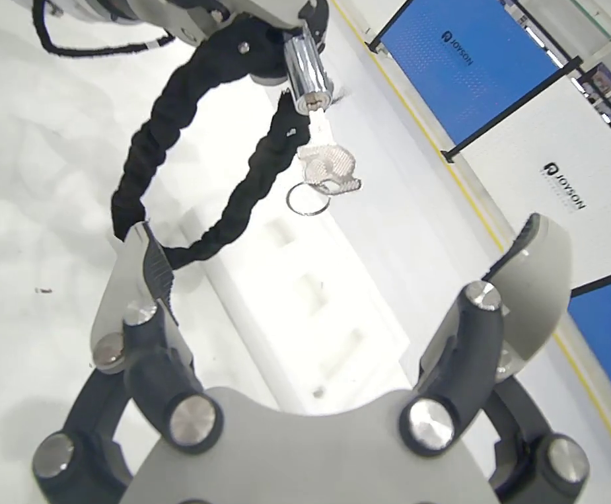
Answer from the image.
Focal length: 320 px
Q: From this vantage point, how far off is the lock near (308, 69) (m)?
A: It's 0.143 m away.
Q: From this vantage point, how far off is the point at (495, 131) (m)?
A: It's 2.637 m away.
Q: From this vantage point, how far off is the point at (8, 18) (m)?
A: It's 0.356 m away.
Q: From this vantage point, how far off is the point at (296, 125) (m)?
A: It's 0.189 m away.
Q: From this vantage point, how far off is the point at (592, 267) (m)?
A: It's 2.258 m away.
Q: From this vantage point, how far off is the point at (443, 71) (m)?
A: It's 2.749 m away.
